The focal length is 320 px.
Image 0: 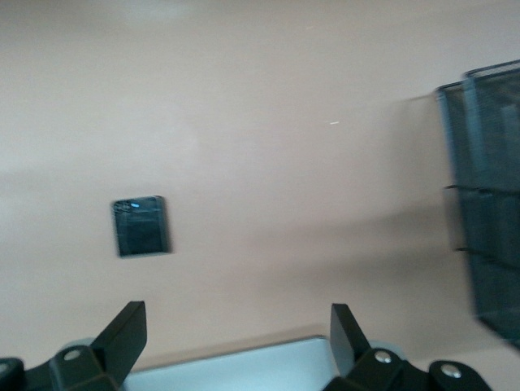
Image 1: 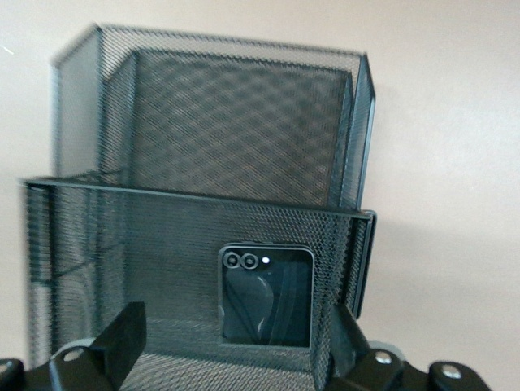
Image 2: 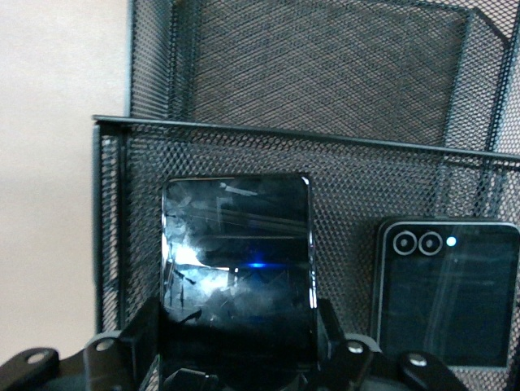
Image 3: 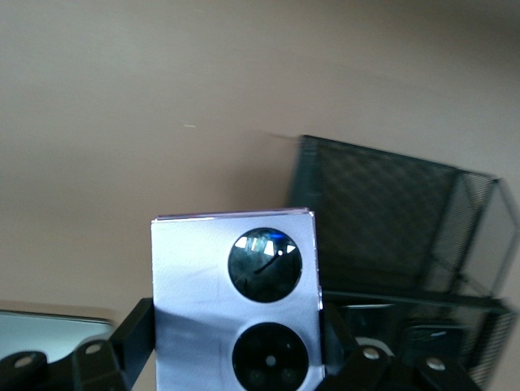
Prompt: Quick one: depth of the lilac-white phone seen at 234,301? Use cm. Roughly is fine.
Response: 14 centimetres.

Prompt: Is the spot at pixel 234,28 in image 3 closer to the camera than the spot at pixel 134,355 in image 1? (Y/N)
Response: N.

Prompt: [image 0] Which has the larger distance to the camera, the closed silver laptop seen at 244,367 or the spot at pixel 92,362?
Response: The closed silver laptop seen at 244,367.

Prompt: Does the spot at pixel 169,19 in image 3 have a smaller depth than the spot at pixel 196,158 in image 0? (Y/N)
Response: Y.

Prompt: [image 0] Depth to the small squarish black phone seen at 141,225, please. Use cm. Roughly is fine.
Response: 45 centimetres.

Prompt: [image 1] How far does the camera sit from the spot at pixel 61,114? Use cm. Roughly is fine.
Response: 25 centimetres.

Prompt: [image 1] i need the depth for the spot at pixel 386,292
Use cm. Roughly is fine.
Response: 39 centimetres.

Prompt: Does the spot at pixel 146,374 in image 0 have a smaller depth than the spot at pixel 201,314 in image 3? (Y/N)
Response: N.

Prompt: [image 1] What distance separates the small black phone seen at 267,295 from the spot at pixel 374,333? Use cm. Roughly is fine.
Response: 23 centimetres.

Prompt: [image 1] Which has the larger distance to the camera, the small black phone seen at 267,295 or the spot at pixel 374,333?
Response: The spot at pixel 374,333.

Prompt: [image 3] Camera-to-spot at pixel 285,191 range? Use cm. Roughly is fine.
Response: 43 centimetres.

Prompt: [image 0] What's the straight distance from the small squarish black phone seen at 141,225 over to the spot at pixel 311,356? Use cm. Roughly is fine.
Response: 31 centimetres.

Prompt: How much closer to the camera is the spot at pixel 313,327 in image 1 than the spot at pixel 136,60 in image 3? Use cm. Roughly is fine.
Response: 13 centimetres.

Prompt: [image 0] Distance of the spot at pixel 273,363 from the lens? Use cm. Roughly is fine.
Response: 45 centimetres.

